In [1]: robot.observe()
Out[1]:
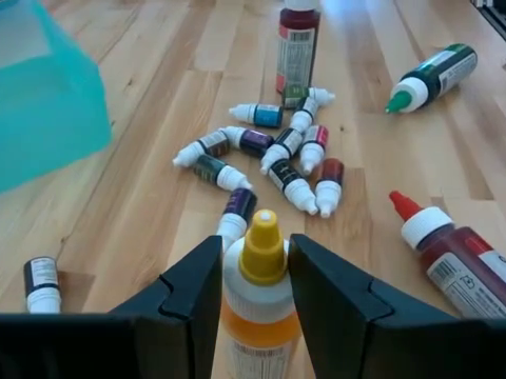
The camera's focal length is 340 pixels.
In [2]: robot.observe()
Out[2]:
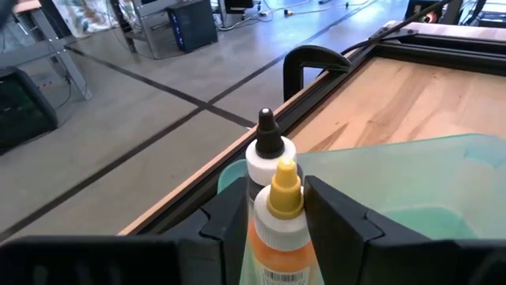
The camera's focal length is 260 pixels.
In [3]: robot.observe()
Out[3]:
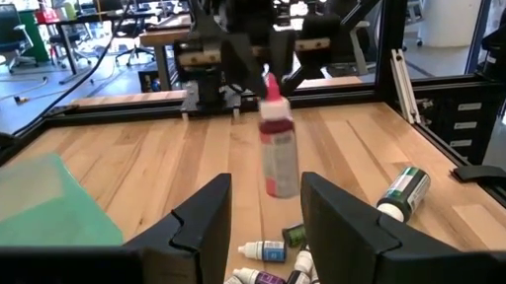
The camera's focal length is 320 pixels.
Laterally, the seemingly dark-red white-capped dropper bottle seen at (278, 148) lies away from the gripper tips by 1.0 inches to the right.
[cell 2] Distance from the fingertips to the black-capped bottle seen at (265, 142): 0.9 inches.
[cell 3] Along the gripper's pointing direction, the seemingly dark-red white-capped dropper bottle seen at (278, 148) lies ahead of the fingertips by 7.0 inches.
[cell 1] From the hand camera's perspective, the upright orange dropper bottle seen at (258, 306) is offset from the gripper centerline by 0.4 inches down.
